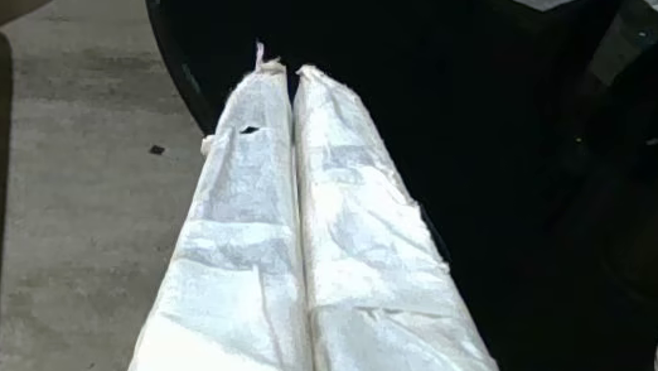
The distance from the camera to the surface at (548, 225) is 48.8 cm.
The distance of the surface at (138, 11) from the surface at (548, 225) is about 89.9 cm.
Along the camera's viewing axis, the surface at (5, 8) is 115.7 cm out.
